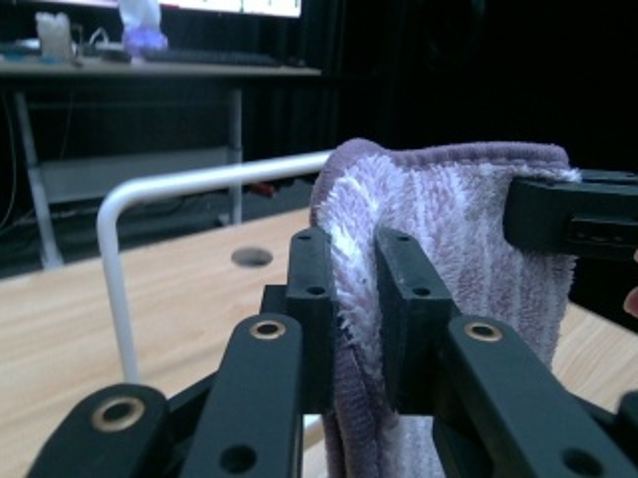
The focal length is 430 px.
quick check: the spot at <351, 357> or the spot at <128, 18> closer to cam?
the spot at <351, 357>
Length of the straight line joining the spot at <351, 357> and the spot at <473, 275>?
0.072 meters
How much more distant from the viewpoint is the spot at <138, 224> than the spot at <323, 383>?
1.880 meters
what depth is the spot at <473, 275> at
0.143 meters
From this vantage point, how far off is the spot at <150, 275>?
0.462 meters
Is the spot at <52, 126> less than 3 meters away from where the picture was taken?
yes
